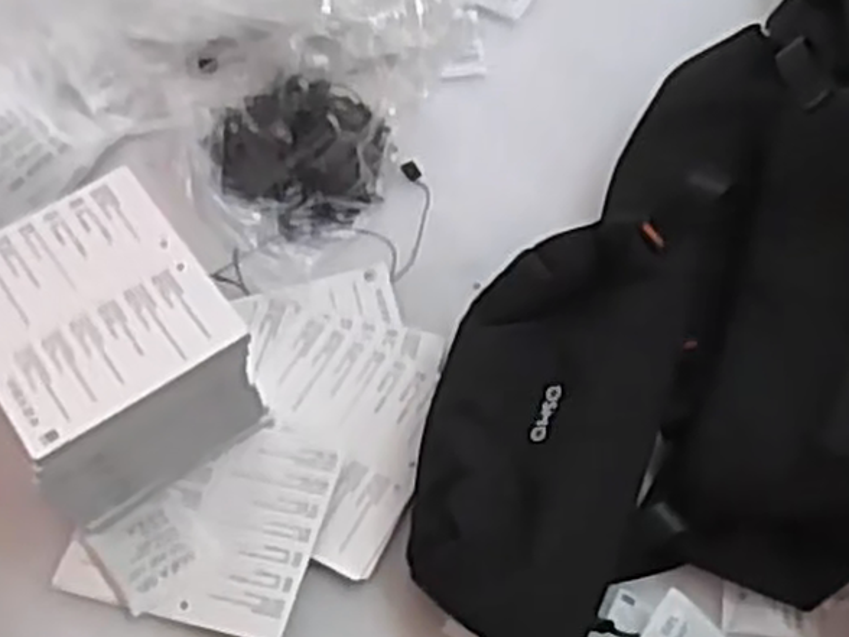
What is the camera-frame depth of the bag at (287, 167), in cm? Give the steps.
Edges: (204, 143), (391, 143)
Actual size across the view ≈ 9.0 cm
Size in pixels = 391 - 204 = 187 px
Focal length ≈ 1070 px
Depth = focal length * actual size / size in pixels = 1070 * 9.0 / 187 = 51.5 cm
